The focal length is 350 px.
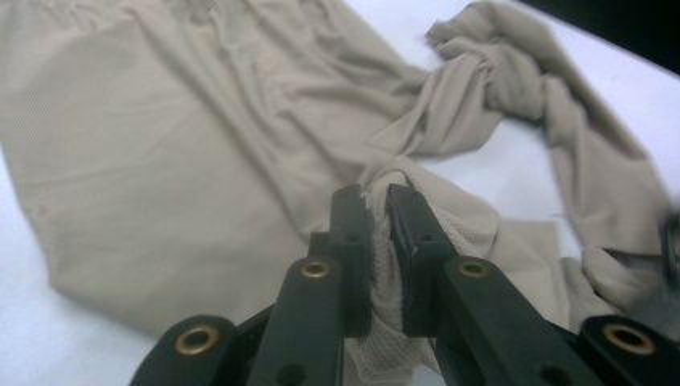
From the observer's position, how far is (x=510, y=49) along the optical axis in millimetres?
282

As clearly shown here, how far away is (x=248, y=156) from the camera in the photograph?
20.3 cm

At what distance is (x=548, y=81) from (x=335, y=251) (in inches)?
10.92

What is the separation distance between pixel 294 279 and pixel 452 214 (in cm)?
10.8

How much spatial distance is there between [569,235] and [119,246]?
24.9 cm

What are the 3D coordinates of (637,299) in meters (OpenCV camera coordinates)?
(0.160, 0.058, 0.186)

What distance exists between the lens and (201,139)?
0.667ft

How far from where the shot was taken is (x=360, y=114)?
23.8 cm

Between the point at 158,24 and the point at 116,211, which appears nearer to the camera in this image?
the point at 116,211

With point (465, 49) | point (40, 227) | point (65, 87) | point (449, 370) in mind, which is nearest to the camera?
point (449, 370)

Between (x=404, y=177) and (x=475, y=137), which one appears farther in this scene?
(x=475, y=137)

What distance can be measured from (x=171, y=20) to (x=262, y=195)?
178 mm

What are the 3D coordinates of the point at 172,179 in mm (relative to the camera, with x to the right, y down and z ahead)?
(-88, -7, 184)

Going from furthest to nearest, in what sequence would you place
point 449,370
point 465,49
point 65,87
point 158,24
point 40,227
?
point 465,49 > point 158,24 > point 65,87 > point 40,227 > point 449,370

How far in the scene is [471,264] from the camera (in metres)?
0.072

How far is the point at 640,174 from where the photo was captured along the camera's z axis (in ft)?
0.831

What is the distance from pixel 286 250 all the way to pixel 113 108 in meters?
0.137

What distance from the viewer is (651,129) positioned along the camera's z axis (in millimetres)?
310

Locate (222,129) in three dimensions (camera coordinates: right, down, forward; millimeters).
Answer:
(-71, -38, 211)

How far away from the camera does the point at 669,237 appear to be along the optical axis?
211 mm

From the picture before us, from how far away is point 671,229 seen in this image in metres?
0.217

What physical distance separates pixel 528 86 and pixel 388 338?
0.253m

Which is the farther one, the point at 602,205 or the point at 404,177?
the point at 602,205
